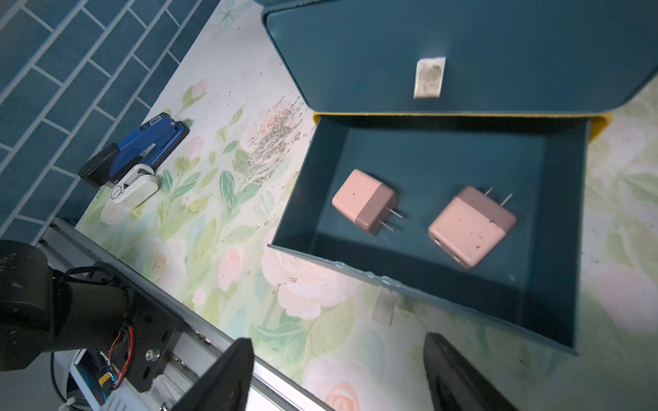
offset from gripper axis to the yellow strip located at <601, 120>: right: 0.150 m and up: 0.073 m
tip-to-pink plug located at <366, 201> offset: right: 0.030 m, up: 0.005 m and forward: 0.120 m
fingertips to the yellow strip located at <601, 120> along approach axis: 0.074 m
